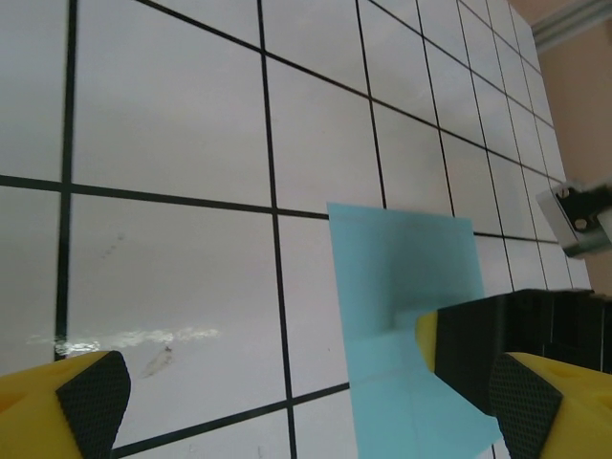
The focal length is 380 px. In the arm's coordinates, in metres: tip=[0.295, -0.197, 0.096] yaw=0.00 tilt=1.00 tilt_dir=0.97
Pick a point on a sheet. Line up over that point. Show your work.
Sheet: pixel (397, 277)
Going straight down, the gripper lands at: (169, 361)
Offset right in the picture ≈ 0.157 m
Offset up in the picture ≈ 0.054 m
Picture right, in the arm's axes = (cos(yaw), sin(yaw)) = (cos(0.00), sin(0.00)) = (1.000, 0.000)
Picture up, in the arm's axes = (-sin(yaw), cos(yaw)) = (0.000, 1.000)
Move = offset right * picture right + offset up * picture up = 0.157 * (1.000, 0.000) + 0.054 * (0.000, 1.000) = (0.157, 0.054) m
Target = tip + move = (0.295, -0.197) + (0.157, 0.054) = (0.452, -0.143) m
Distance to move = sqrt(0.157^2 + 0.054^2) = 0.166 m
Lined up before the move (within 0.02 m)? 0.166 >= 0.02, so no
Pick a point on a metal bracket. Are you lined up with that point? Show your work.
Metal bracket: pixel (574, 215)
Going straight down, the gripper lands at: (169, 361)
Offset right in the picture ≈ 0.169 m
Offset up in the picture ≈ 0.074 m
Picture right, in the arm's axes = (cos(yaw), sin(yaw)) = (cos(0.00), sin(0.00)) = (1.000, 0.000)
Picture up, in the arm's axes = (-sin(yaw), cos(yaw)) = (0.000, 1.000)
Move = offset right * picture right + offset up * picture up = 0.169 * (1.000, 0.000) + 0.074 * (0.000, 1.000) = (0.169, 0.074) m
Target = tip + move = (0.295, -0.197) + (0.169, 0.074) = (0.464, -0.123) m
Distance to move = sqrt(0.169^2 + 0.074^2) = 0.184 m
Lined up (within 0.02 m)? 0.184 >= 0.02, so no
